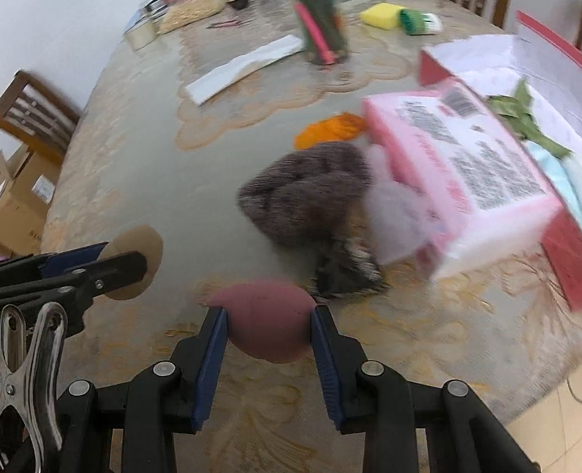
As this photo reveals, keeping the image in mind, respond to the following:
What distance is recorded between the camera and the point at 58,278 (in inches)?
4.02

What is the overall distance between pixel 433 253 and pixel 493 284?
63mm

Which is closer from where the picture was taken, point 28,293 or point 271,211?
point 28,293

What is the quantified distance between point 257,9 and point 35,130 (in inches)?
37.82

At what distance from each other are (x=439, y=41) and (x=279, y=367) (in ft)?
1.474

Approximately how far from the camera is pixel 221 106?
0.323m

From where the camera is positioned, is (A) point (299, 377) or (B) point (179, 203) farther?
(B) point (179, 203)

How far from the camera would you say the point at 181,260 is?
9.17 inches

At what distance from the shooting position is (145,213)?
27.0 centimetres

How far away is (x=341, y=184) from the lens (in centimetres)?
15.4

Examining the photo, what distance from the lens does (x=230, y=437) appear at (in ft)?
0.522

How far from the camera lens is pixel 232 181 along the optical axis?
259 millimetres

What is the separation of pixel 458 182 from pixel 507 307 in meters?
0.098

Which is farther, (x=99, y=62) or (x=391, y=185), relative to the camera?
(x=99, y=62)

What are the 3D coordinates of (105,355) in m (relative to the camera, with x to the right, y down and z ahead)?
(-0.165, 0.108, 0.206)

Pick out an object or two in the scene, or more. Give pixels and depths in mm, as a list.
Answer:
- mauve makeup sponge [267, 319]: 118 mm

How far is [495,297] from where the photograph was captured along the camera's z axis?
6.35 inches

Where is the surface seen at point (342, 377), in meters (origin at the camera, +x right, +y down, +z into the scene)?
(0.016, 0.041, 0.078)
